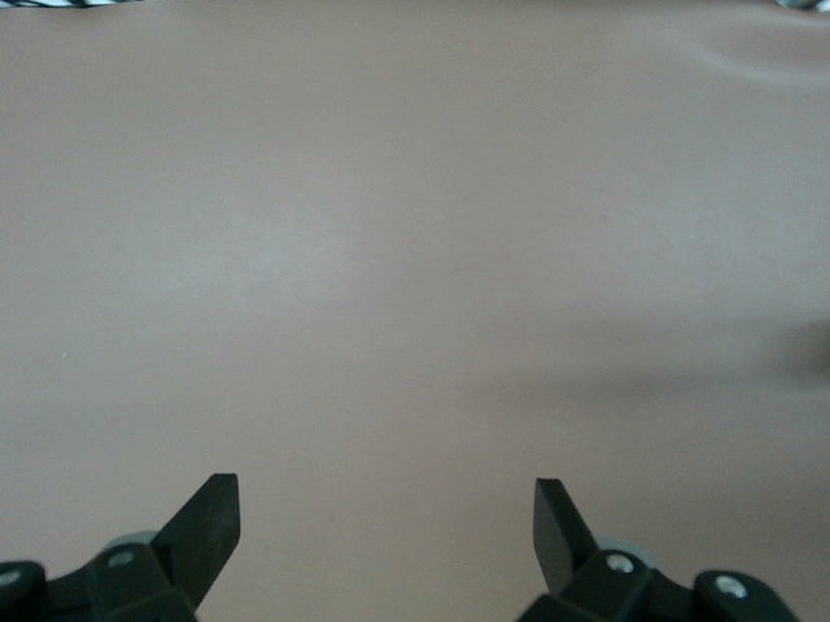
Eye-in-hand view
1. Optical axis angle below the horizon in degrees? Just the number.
87
